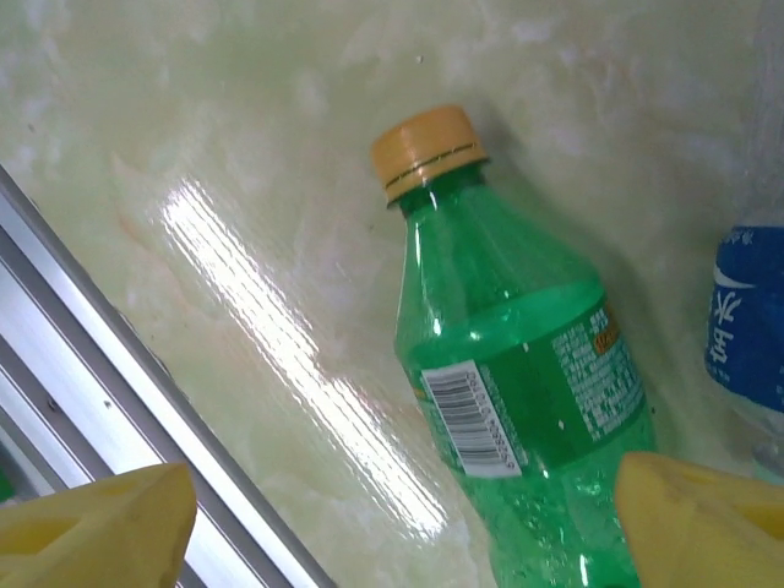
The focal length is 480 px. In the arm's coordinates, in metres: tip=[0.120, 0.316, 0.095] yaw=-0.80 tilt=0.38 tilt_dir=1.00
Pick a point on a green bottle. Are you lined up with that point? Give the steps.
Green bottle: pixel (515, 404)
Spot straight below the gripper: (415, 420)
Offset right in the picture ~ 0.025 m
Offset up in the picture ~ 0.008 m
Picture right, in the arm's axes = (cos(yaw), sin(yaw)) = (cos(-0.80), sin(-0.80)) = (0.697, -0.717)
Picture up, in the arm's axes = (-sin(yaw), cos(yaw)) = (0.717, 0.697)
Move = offset right * picture right + offset up * picture up = 0.025 * (0.697, -0.717) + 0.008 * (0.717, 0.697) = (0.023, -0.012) m
New position = tip + move = (0.120, 0.316) + (0.023, -0.012) = (0.143, 0.304) m
Length of the move = sqrt(0.023**2 + (-0.012)**2) = 0.026 m
Lined up (within 0.02 m)? 0.026 >= 0.02, so no
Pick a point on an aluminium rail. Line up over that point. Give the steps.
Aluminium rail: pixel (124, 355)
Spot straight below the gripper: (415, 420)
Offset right in the picture ~ -0.115 m
Offset up in the picture ~ 0.011 m
Picture right, in the arm's axes = (cos(yaw), sin(yaw)) = (cos(-0.80), sin(-0.80)) = (0.697, -0.717)
Picture up, in the arm's axes = (-sin(yaw), cos(yaw)) = (0.717, 0.697)
Move = offset right * picture right + offset up * picture up = -0.115 * (0.697, -0.717) + 0.011 * (0.717, 0.697) = (-0.072, 0.090) m
New position = tip + move = (0.120, 0.316) + (-0.072, 0.090) = (0.048, 0.406) m
Length of the move = sqrt((-0.072)**2 + 0.090**2) = 0.115 m
Already lined up (within 0.02 m)? 0.115 >= 0.02, so no
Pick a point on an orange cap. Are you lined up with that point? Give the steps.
Orange cap: pixel (424, 147)
Spot straight below the gripper: (415, 420)
Offset right in the picture ~ 0.004 m
Offset up in the picture ~ 0.073 m
Picture right, in the arm's axes = (cos(yaw), sin(yaw)) = (cos(-0.80), sin(-0.80)) = (0.697, -0.717)
Picture up, in the arm's axes = (-sin(yaw), cos(yaw)) = (0.717, 0.697)
Move = offset right * picture right + offset up * picture up = 0.004 * (0.697, -0.717) + 0.073 * (0.717, 0.697) = (0.055, 0.048) m
New position = tip + move = (0.120, 0.316) + (0.055, 0.048) = (0.175, 0.364) m
Length of the move = sqrt(0.055**2 + 0.048**2) = 0.073 m
Lined up (within 0.02 m)? 0.073 >= 0.02, so no
